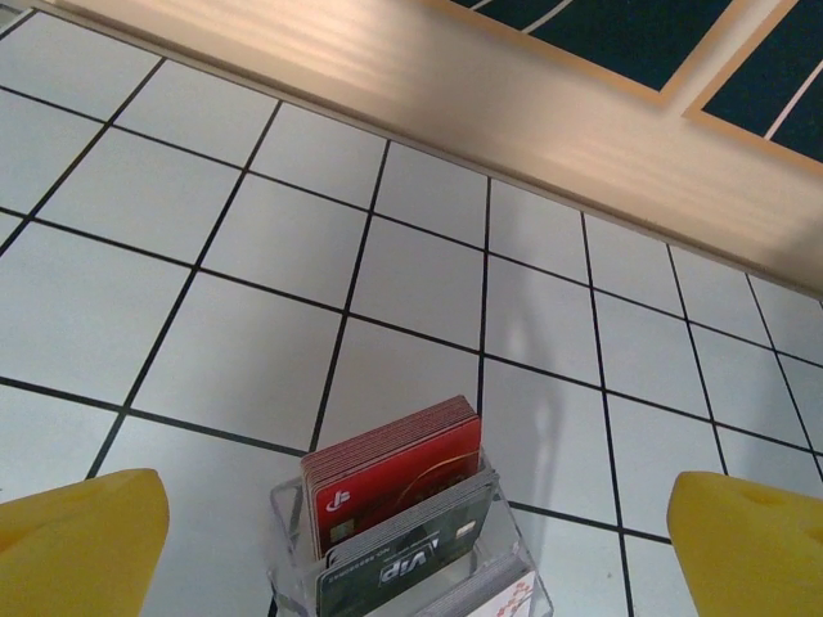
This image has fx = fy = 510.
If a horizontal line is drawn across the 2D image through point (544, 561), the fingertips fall above it.
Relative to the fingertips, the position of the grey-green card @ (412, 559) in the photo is lower.
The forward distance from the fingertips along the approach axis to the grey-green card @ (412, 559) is 8 centimetres.
